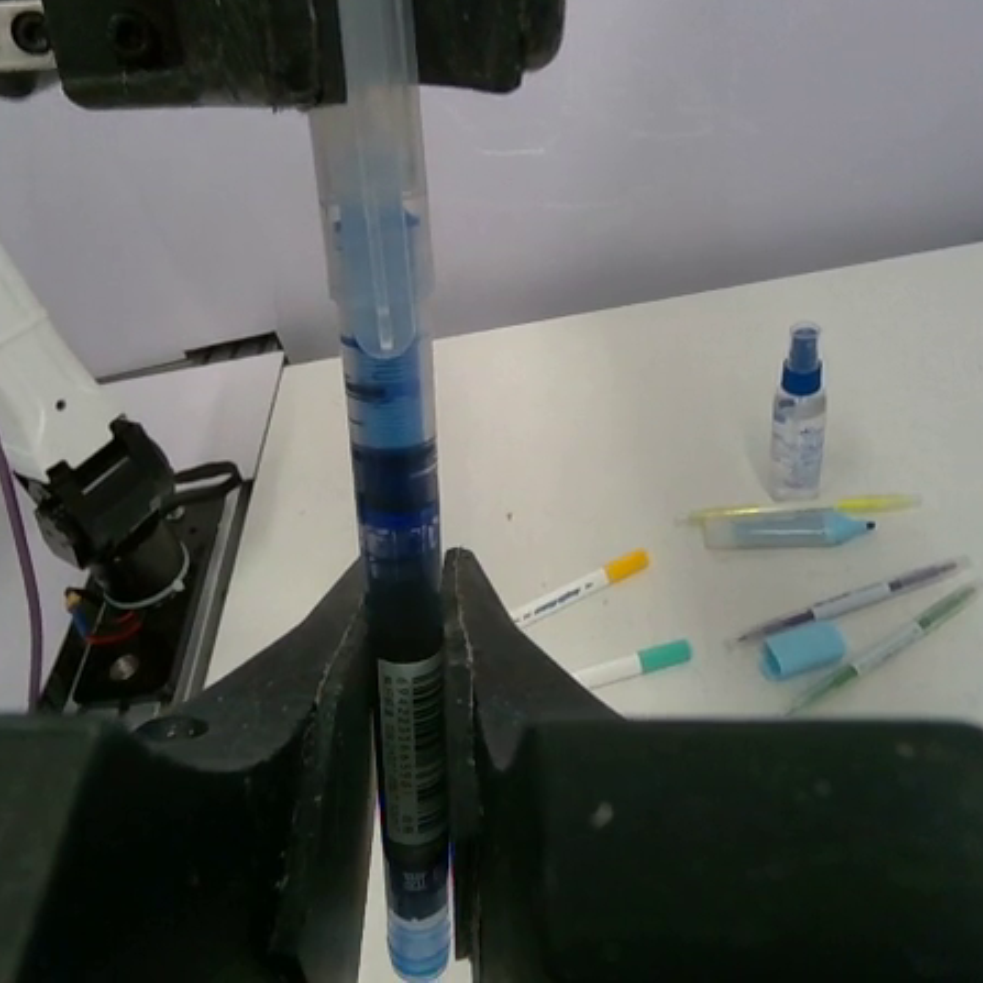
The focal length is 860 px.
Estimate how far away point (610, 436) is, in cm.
66.5
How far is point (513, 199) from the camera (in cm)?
77.5
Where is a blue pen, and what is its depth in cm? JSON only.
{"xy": [794, 526], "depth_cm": 54.7}
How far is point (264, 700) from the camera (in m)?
0.081
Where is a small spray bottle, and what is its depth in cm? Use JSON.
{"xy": [799, 405], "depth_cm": 52.2}
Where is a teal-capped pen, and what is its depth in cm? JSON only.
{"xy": [955, 599], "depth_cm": 49.1}
